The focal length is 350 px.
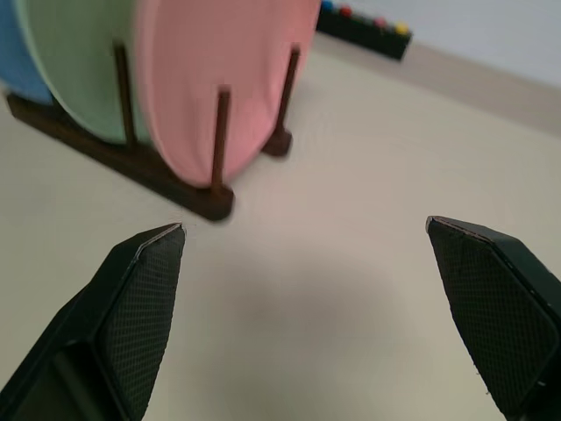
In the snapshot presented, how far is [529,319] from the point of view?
62 mm

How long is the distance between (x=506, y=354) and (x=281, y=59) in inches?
10.79

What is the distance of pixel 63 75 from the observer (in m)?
0.206

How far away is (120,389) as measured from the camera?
0.062 meters

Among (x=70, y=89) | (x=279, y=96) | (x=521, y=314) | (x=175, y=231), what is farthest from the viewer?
(x=279, y=96)

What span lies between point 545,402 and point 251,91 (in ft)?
0.825

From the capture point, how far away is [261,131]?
290 mm

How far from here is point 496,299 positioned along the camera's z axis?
0.071 m

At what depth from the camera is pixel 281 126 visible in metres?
0.309

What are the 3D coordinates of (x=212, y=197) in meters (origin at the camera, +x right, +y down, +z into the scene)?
(-0.045, -0.008, 0.243)

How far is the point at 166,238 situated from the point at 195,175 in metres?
0.141

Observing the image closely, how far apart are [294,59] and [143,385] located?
0.251 meters

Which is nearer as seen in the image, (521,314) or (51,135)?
(521,314)

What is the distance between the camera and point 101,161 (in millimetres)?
267

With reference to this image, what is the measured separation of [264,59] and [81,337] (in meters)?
0.258

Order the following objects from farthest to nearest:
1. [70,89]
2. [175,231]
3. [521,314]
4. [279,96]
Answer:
[279,96] → [70,89] → [175,231] → [521,314]

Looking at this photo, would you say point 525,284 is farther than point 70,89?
No

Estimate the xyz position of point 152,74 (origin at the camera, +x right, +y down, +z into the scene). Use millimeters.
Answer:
(-56, -61, 156)

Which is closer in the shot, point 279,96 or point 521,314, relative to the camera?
point 521,314

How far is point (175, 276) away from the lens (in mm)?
93

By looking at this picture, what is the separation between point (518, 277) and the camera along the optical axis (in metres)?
0.066

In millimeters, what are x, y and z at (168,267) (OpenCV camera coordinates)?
(-27, 15, 87)
